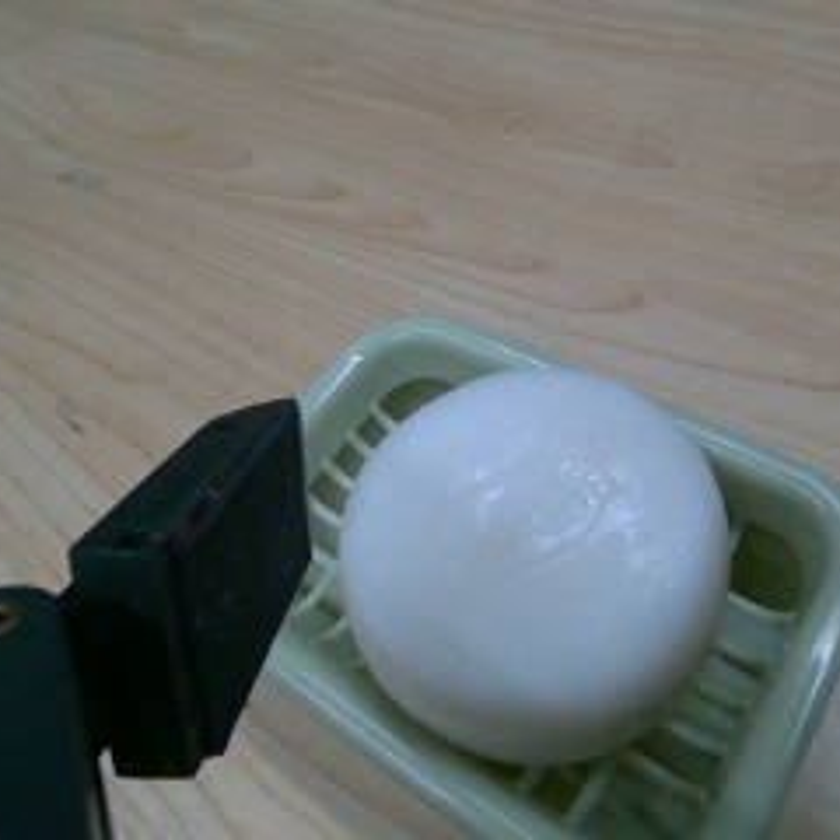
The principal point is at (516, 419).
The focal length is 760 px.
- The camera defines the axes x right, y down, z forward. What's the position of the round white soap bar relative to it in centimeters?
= [0.2, 1.8, 11.9]
